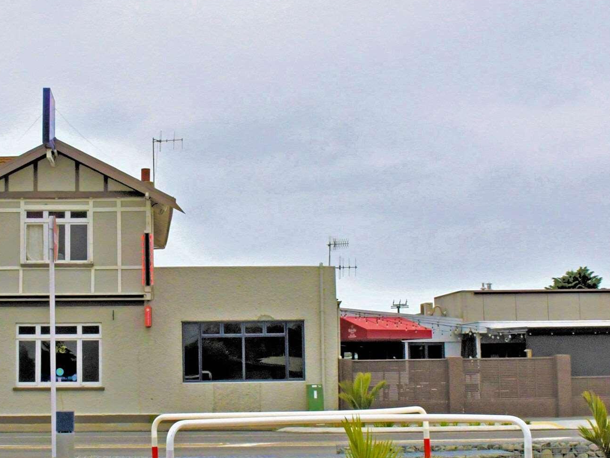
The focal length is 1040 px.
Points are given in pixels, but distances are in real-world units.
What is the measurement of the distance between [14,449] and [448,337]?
75.9 feet

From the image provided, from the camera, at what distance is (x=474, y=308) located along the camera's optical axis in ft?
151

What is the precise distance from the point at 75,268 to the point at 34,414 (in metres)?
4.51

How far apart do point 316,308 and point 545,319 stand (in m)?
15.7

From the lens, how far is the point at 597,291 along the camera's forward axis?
157 ft

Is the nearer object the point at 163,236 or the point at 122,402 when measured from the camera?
the point at 122,402

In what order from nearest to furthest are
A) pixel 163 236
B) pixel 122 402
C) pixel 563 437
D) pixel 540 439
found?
pixel 540 439
pixel 563 437
pixel 122 402
pixel 163 236

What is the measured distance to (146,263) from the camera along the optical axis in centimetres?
3051

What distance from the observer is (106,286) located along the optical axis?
101 ft

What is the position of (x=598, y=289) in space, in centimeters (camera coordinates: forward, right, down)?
(4914, 1329, 278)

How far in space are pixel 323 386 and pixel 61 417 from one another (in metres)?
19.5

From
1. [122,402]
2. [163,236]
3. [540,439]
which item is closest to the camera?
[540,439]

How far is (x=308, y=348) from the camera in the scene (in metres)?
31.8

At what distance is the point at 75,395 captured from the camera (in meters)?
30.4

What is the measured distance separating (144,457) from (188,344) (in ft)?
53.9

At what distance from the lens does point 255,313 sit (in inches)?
1248

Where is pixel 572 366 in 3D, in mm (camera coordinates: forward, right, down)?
(41080, 10166, 5276)

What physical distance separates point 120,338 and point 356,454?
22.5 meters

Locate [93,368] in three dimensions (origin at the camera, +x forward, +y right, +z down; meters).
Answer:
(30.85, -6.38, 4.22)

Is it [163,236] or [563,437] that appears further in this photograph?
[163,236]

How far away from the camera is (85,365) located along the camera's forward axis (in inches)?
1213

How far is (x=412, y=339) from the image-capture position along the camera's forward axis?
39.3m
